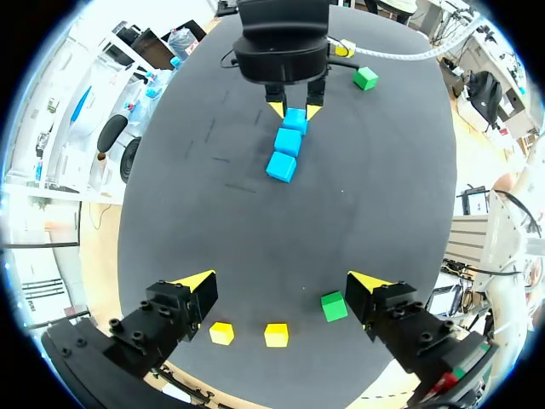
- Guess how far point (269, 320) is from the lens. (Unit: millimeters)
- approximately 249 millimeters
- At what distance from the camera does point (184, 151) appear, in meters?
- approximately 0.289 meters
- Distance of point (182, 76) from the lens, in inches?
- approximately 12.3 inches
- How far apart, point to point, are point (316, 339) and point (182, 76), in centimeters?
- approximately 63.8 centimeters
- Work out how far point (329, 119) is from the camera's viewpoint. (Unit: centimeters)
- approximately 25.3 centimeters
